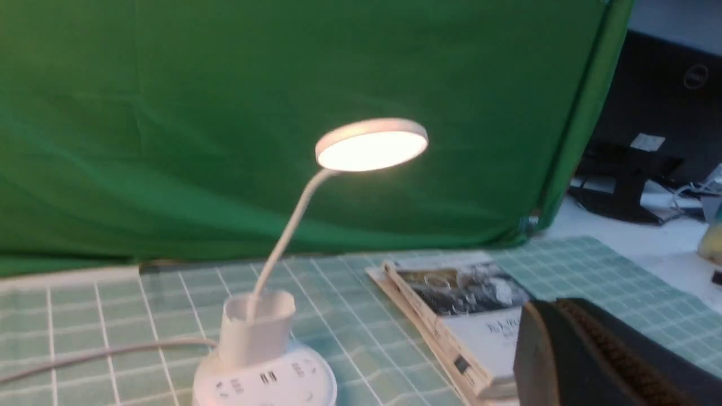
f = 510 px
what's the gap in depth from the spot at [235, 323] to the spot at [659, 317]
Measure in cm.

By about 35.5 cm.

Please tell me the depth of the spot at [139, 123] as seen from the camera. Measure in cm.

Depth: 59.2 cm.

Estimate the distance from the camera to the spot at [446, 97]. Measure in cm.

I'd say 72.2 cm.

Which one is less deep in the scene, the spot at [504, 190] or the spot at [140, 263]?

The spot at [140, 263], it seems.

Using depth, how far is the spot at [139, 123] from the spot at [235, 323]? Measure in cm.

Best guess: 27.7 cm.

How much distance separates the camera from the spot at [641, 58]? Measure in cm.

Close to 99.4 cm.

